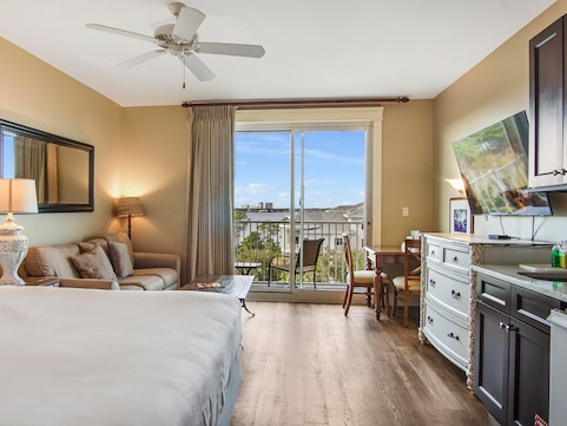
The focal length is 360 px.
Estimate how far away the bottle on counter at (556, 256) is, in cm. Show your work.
Endpoints: (555, 244), (555, 267)
Physical span ~ 13.0 cm
Span in pixels = 267 - 244 = 23 px
Distance from the camera = focal length * physical span / span in pixels = 360 * 13.0 / 23 = 203.5 cm
